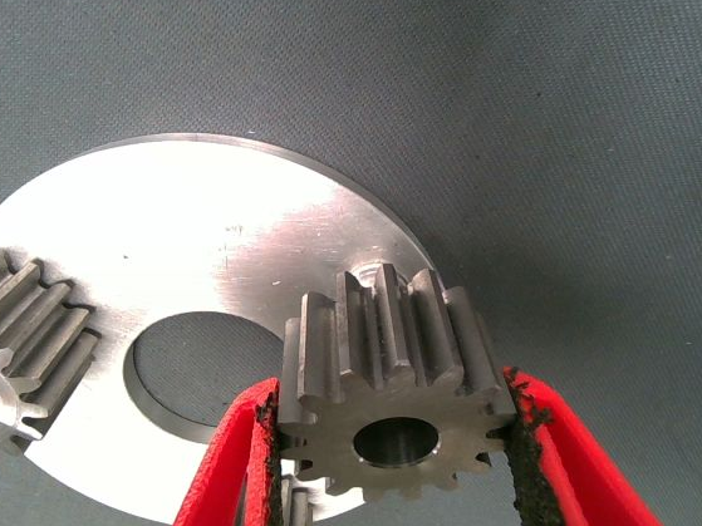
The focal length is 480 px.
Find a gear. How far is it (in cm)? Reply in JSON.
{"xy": [397, 403], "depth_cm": 7.9}
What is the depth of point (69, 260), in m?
0.114
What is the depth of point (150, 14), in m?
0.096
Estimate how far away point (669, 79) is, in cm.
10.6
